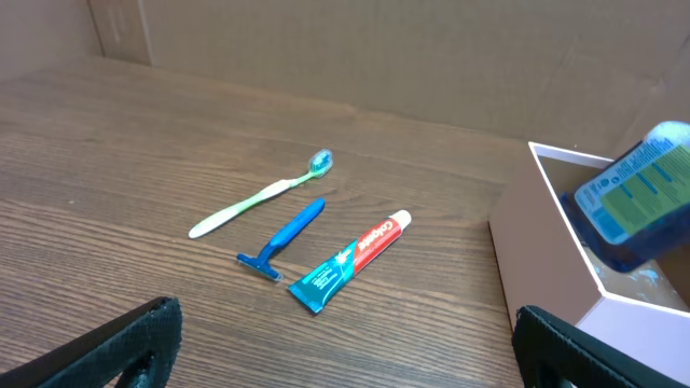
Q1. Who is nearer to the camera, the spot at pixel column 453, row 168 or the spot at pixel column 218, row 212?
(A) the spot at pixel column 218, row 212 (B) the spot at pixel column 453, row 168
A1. (A)

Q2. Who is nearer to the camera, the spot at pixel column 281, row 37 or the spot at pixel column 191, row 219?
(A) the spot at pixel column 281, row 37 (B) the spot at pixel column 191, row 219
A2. (B)

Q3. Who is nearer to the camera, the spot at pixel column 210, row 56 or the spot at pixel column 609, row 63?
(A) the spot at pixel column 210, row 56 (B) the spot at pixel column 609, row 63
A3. (B)

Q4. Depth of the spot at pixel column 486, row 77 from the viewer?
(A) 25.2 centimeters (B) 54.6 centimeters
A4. (B)

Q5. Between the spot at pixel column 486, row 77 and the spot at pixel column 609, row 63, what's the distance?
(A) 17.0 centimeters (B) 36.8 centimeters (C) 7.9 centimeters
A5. (A)

